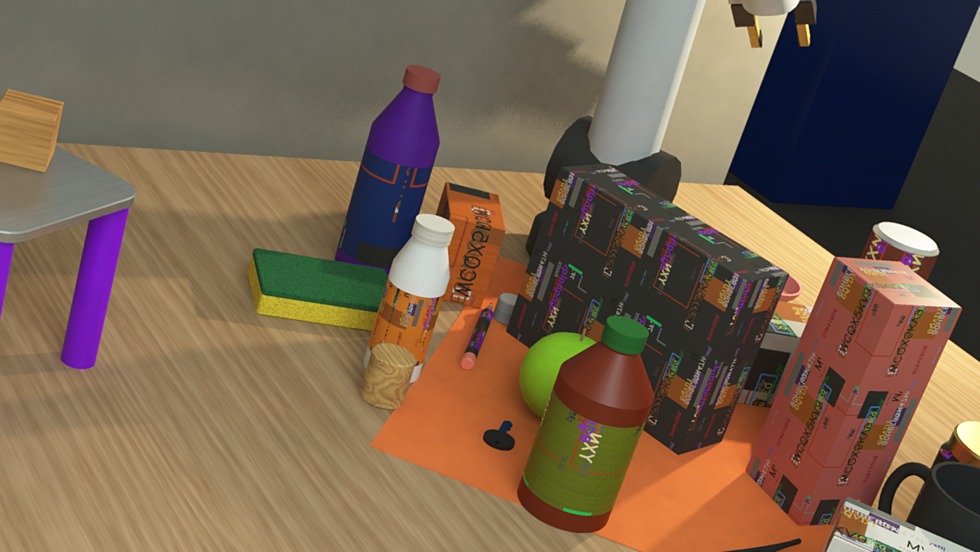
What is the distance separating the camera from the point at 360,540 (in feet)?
3.362

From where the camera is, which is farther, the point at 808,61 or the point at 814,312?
the point at 808,61

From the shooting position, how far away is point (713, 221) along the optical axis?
5.863 ft

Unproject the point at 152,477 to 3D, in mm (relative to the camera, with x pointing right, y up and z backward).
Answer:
(-215, -129, -1021)

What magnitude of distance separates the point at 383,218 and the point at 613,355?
34.8cm

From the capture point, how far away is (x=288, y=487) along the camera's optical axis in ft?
3.461

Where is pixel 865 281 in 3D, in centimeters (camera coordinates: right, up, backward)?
(27.3, -0.4, -116.0)

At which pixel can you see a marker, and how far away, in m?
[477,338], 1.313 m

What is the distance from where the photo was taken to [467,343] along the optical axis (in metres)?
1.325

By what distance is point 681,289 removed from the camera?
1236 millimetres

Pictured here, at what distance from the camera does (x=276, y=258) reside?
1309 millimetres

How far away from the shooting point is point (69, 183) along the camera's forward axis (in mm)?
1051

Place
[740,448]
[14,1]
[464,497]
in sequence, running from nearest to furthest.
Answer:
[464,497] < [740,448] < [14,1]

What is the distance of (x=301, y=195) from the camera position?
150.8 cm

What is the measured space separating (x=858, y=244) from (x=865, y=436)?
3.103m

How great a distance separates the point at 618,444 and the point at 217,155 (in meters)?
0.620

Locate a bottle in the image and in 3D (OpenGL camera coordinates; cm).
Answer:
(589, 431), at (6.7, -10.5, -107.5)

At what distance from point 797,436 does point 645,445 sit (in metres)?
0.119

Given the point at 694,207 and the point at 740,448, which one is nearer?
the point at 740,448
